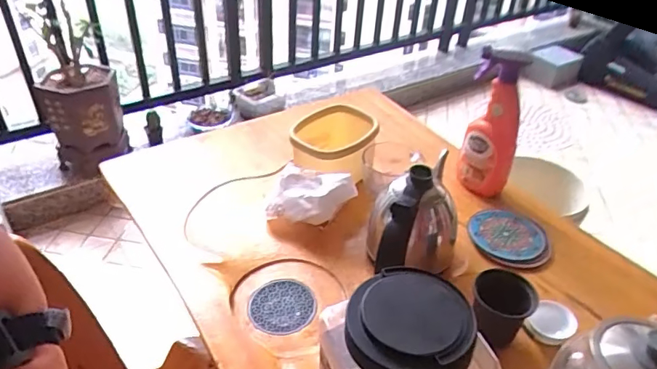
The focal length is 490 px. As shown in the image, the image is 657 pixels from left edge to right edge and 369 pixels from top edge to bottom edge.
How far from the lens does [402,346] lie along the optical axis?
367mm

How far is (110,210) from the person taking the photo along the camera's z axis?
1.864 m

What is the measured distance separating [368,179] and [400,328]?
48.7cm

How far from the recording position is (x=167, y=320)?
1.592 meters

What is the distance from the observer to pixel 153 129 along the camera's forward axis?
6.407 ft

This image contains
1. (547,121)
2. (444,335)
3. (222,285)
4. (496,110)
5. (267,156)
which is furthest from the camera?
(547,121)

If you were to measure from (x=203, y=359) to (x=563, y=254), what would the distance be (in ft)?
2.027

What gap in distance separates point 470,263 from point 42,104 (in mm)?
1471

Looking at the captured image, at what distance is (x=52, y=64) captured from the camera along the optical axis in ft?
4.921

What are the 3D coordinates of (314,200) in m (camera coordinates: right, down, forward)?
(-0.021, 0.023, 0.738)

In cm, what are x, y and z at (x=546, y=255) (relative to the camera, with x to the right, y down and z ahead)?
(32.8, 10.6, 74.3)

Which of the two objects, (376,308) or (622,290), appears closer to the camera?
(376,308)

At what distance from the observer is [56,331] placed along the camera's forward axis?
0.291 m

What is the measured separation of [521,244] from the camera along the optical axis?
754 mm

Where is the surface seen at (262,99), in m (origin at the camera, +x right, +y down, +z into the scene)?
(-0.290, -0.373, 2.160)

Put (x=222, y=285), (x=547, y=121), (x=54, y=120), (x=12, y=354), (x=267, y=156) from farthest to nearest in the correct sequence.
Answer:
(x=547, y=121) → (x=54, y=120) → (x=267, y=156) → (x=222, y=285) → (x=12, y=354)

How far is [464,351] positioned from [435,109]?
7.471ft

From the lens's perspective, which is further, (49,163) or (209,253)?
(49,163)

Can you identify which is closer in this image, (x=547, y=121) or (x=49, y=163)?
(x=49, y=163)

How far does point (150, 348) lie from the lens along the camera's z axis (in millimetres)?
1651

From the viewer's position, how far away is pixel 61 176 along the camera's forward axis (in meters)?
1.749

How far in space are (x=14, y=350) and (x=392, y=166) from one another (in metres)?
0.713

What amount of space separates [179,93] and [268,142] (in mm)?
1456
